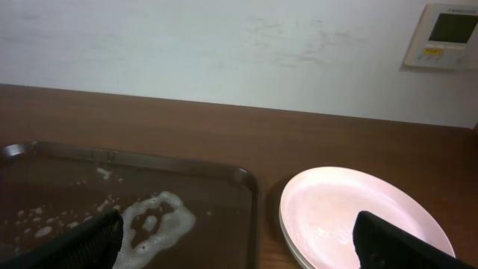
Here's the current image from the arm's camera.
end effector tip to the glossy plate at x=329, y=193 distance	297 mm
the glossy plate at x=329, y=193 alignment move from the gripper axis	right 134 mm, down 155 mm
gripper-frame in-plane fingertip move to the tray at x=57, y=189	left 249 mm, down 136 mm
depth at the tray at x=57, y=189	330 mm
